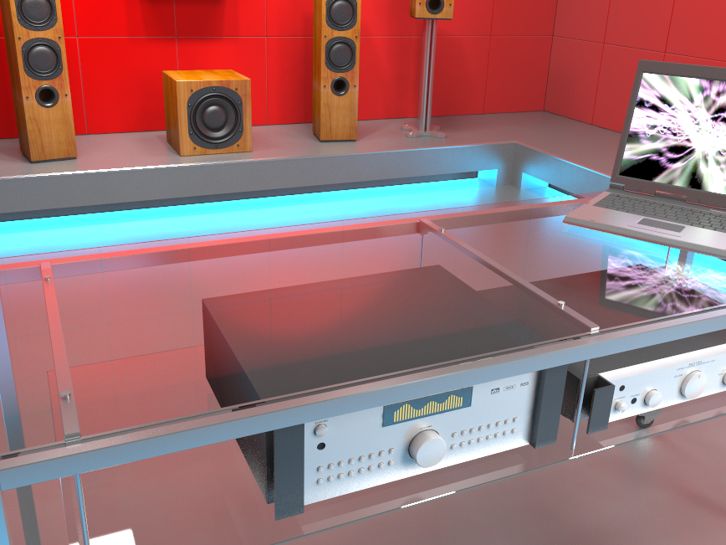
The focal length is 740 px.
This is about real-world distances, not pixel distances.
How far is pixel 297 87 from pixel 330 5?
27.7 inches

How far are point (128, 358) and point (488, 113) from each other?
4.39 metres

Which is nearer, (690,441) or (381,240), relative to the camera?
(381,240)

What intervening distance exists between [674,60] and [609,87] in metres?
0.52

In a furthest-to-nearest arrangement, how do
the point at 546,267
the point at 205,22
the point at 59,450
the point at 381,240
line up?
the point at 205,22 > the point at 381,240 > the point at 546,267 > the point at 59,450

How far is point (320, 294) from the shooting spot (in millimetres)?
1082

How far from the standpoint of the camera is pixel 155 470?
1028 mm

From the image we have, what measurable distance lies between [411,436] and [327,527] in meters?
0.16

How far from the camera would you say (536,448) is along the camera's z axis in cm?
108

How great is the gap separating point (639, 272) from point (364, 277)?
1.48 ft

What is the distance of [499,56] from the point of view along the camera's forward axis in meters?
4.84

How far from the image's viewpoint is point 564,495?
1747 millimetres

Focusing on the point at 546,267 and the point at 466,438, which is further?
the point at 546,267

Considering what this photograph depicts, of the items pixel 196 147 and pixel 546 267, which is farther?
pixel 196 147

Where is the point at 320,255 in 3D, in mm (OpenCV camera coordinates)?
(-70, -28, 1226)

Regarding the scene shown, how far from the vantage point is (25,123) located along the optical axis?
332cm

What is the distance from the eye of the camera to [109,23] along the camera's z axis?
3.81 metres

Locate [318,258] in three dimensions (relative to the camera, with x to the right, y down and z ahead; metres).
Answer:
(-0.07, -0.02, 1.21)

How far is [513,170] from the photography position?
166 inches

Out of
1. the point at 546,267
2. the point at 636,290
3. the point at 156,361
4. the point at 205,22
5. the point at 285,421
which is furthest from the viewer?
the point at 205,22

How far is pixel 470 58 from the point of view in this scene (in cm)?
476

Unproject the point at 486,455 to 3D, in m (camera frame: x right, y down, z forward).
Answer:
(0.18, 0.26, 1.06)

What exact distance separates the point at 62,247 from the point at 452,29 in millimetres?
2754
